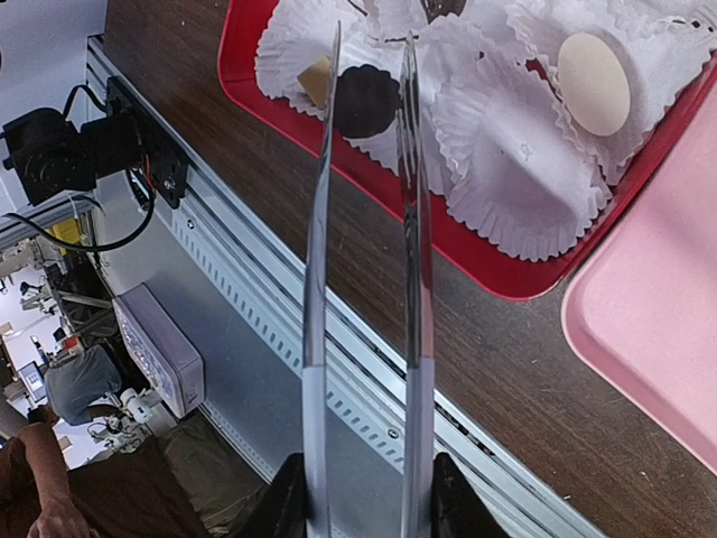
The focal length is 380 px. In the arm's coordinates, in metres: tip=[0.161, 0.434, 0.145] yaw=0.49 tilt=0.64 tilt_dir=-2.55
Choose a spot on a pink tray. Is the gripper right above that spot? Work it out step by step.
Pink tray: at (641, 302)
Going straight down, the gripper lands at: (518, 276)
Gap right in the image ≈ 0.065 m
Gap up in the image ≈ 0.005 m (measured parallel to the ground, though from here the point appears below the landing spot)
Image right, in the arm's axes = (cos(yaw), sin(yaw)) = (cos(0.49), sin(0.49)) = (0.882, 0.471)
Image up, in the arm's axes = (-sin(yaw), cos(yaw)) = (-0.471, 0.882)
Move = gap right × image right + gap up × image up = 0.065 × (0.882, 0.471) + 0.005 × (-0.471, 0.882) = (0.055, 0.035) m
New position = tip + move = (0.161, 0.434) + (0.055, 0.035) = (0.216, 0.469) m
Length of the move = √(0.055² + 0.035²) = 0.065 m
Lined up (within 0.02 m)? 0.065 ≥ 0.02, so no
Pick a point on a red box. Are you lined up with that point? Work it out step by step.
Red box: at (506, 277)
Going straight down, the gripper lands at: (518, 276)
Gap right in the image ≈ 0.005 m (measured parallel to the ground, though from here the point appears left of the landing spot)
Gap up in the image ≈ 0.022 m
Image right, in the arm's axes = (cos(yaw), sin(yaw)) = (cos(0.49), sin(0.49)) = (0.882, 0.471)
Image up, in the arm's axes = (-sin(yaw), cos(yaw)) = (-0.471, 0.882)
Move = gap right × image right + gap up × image up = 0.005 × (0.882, 0.471) + 0.022 × (-0.471, 0.882) = (-0.006, 0.022) m
New position = tip + move = (0.161, 0.434) + (-0.006, 0.022) = (0.155, 0.456) m
Length of the move = √((-0.006)² + 0.022²) = 0.023 m
Lined up (within 0.02 m)? 0.023 ≥ 0.02, so no
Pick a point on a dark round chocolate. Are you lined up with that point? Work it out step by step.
Dark round chocolate: at (366, 103)
Going straight down, the gripper lands at: (518, 276)
Gap right in the image ≈ -0.062 m
Gap up in the image ≈ 0.083 m
Image right, in the arm's axes = (cos(yaw), sin(yaw)) = (cos(0.49), sin(0.49)) = (0.882, 0.471)
Image up, in the arm's axes = (-sin(yaw), cos(yaw)) = (-0.471, 0.882)
Move = gap right × image right + gap up × image up = -0.062 × (0.882, 0.471) + 0.083 × (-0.471, 0.882) = (-0.094, 0.044) m
New position = tip + move = (0.161, 0.434) + (-0.094, 0.044) = (0.067, 0.478) m
Length of the move = √((-0.094)² + 0.044²) = 0.104 m
Lined up (within 0.02 m)? 0.104 ≥ 0.02, so no
